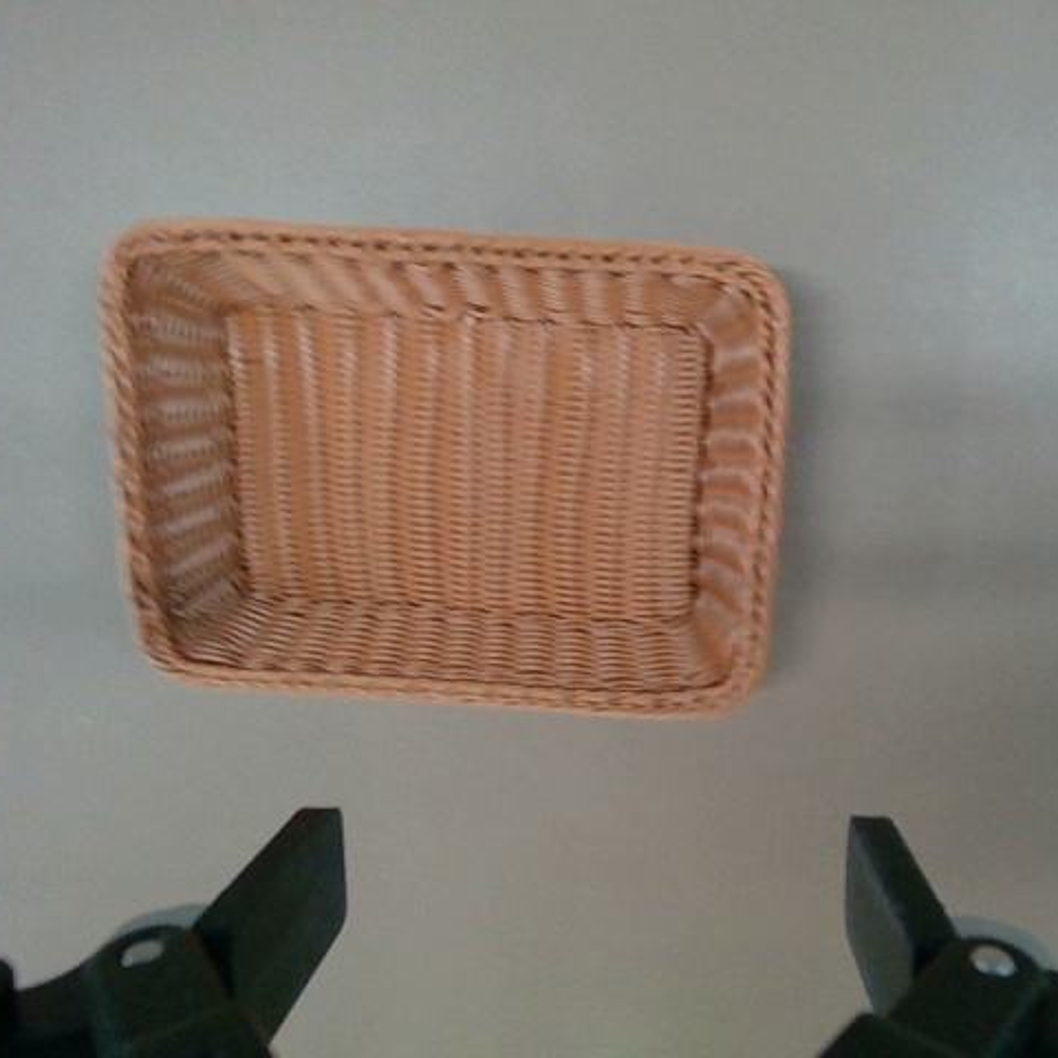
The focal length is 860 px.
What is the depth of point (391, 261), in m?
0.427
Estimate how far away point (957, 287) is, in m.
0.477
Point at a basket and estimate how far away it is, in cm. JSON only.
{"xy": [430, 463], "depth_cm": 49.8}
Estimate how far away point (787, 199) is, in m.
0.468
